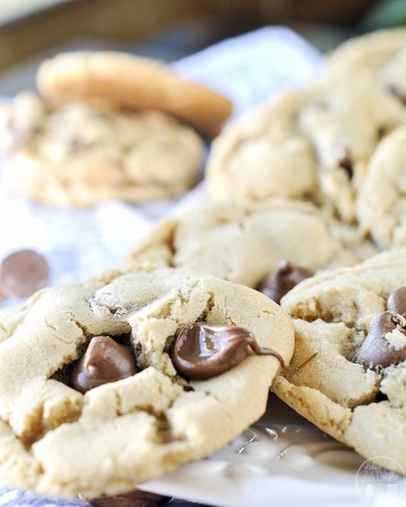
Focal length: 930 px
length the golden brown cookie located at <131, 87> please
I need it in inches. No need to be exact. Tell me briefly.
Estimated 3 in.
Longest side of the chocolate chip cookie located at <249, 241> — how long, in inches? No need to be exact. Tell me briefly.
Probably 3 in.
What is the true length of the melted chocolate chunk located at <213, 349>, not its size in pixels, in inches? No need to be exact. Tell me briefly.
Around 1 in long.
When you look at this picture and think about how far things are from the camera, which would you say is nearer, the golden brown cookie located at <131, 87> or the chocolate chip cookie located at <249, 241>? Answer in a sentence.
It looks like the chocolate chip cookie is nearer.
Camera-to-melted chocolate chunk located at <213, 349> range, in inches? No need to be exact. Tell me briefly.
About 9 in.
